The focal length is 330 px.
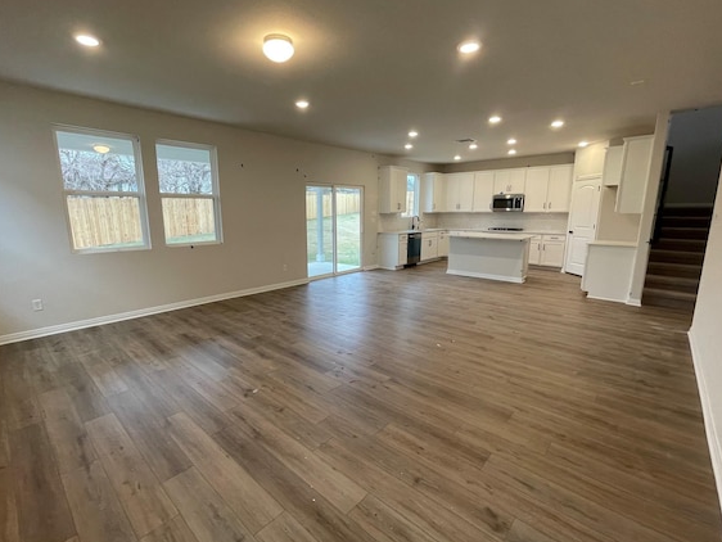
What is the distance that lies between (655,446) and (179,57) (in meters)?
4.50

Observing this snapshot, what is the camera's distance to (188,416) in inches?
90.0

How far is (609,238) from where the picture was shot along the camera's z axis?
6153mm

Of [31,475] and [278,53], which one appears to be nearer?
[31,475]

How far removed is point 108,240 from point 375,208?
5556 millimetres

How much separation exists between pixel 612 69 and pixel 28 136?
5929 mm

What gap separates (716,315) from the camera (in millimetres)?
2670

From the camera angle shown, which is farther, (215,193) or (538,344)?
(215,193)

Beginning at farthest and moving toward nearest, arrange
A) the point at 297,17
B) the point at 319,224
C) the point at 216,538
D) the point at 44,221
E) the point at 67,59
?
the point at 319,224 > the point at 44,221 > the point at 67,59 > the point at 297,17 > the point at 216,538

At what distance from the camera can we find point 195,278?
5.03 meters

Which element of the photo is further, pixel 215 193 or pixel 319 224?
pixel 319 224

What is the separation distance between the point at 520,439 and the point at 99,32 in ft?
13.4

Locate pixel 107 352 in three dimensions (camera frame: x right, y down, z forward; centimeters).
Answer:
(-262, 84, 327)

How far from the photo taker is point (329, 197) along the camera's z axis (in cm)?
708

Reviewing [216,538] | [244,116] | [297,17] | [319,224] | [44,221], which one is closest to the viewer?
[216,538]

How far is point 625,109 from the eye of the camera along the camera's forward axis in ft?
14.7

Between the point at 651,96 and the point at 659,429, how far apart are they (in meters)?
3.73

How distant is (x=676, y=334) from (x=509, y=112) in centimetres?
334

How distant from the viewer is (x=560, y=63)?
9.94 ft

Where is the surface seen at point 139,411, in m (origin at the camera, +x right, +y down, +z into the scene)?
(-1.62, 1.03, 2.32)

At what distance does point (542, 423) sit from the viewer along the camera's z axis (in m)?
2.33

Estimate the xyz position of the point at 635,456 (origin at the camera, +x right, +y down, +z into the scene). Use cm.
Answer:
(161, 110, 203)

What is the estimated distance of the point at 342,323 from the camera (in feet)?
14.1
